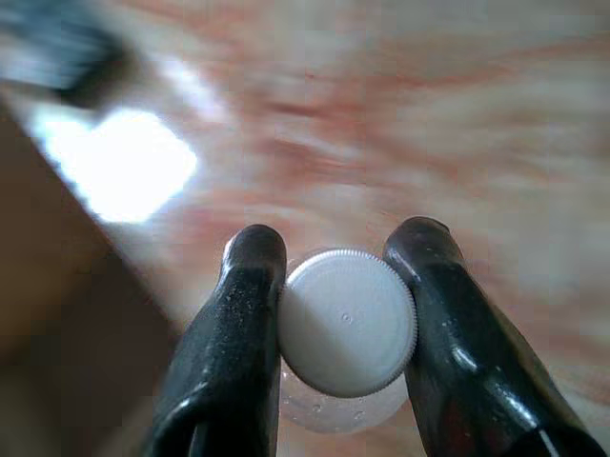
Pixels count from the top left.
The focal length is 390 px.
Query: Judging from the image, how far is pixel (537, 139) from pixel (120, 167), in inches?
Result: ~11.7 inches
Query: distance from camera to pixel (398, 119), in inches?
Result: ~10.1 inches
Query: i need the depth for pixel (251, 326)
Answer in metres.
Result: ~0.063 metres
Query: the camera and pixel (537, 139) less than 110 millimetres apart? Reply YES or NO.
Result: NO
